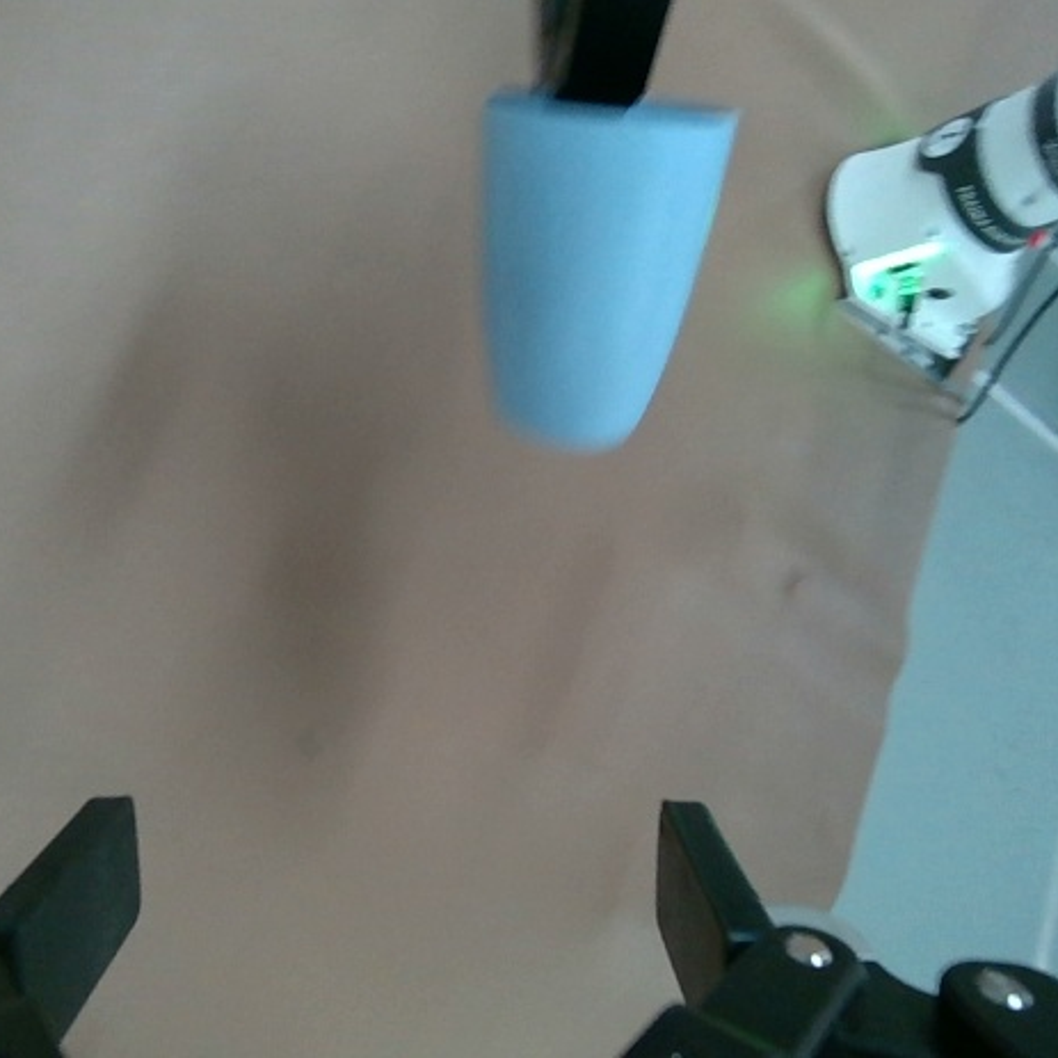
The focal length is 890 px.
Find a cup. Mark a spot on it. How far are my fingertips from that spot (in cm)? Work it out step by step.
Where the fingertips would meet: at (397, 854), depth: about 16.4 cm
Cup: at (595, 259), depth: about 25.7 cm
Forward = object depth - fingertip depth = 25.7 - 16.4 = 9.3 cm
Right of the fingertips: about 5.2 cm
Down from the fingertips: about -13.8 cm
Straight-line distance = sqrt(forward^2 + right^2 + down^2) = sqrt(9.3^2 + 5.2^2 + (-13.8)^2) = 17.4 cm
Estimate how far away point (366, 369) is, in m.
0.62
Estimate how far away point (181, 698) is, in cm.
55.0
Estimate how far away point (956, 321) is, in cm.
87.1
